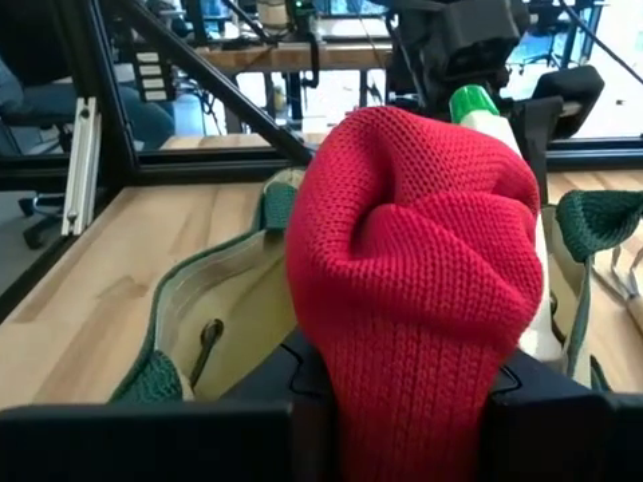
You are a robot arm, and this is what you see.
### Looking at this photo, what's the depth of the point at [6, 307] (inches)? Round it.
The camera is 14 inches from the point at [6, 307].

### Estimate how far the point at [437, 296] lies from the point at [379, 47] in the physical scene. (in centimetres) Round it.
Roughly 144 centimetres in a straight line.

